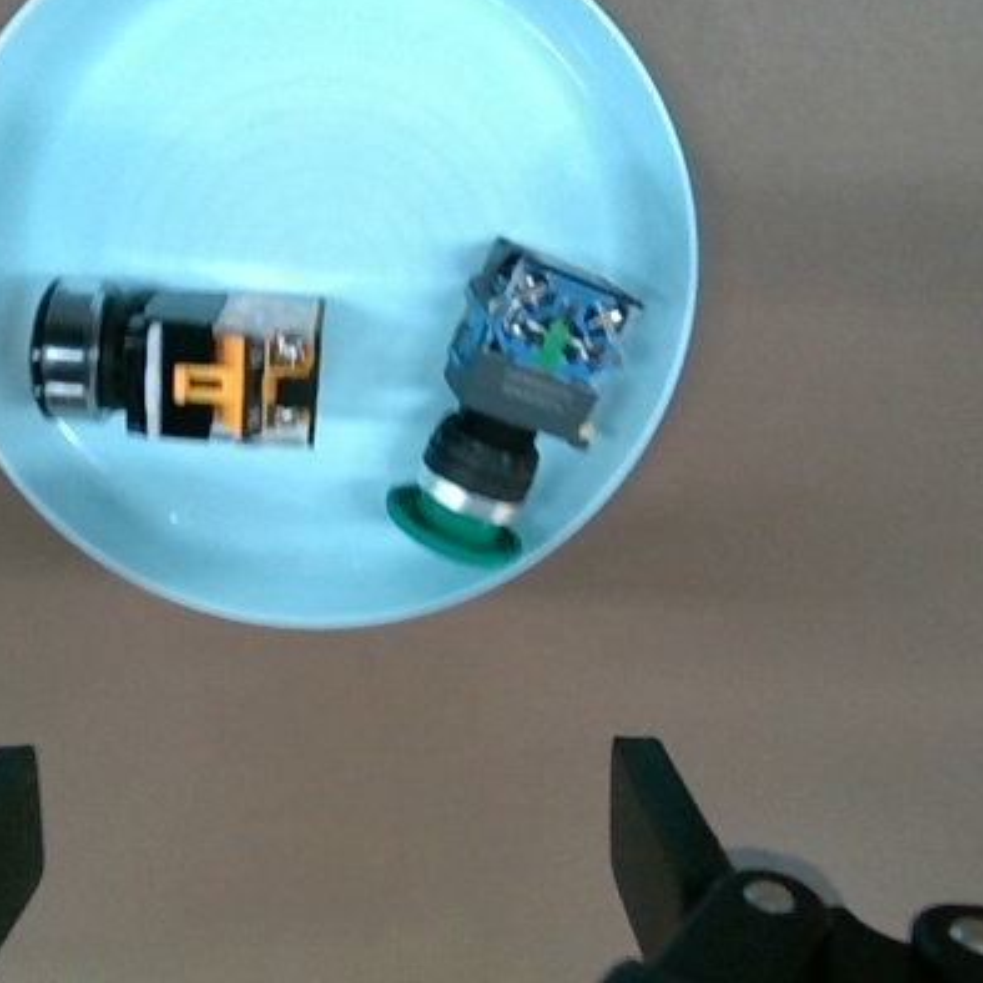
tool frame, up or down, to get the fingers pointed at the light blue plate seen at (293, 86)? up
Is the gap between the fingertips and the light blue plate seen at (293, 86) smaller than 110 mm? no
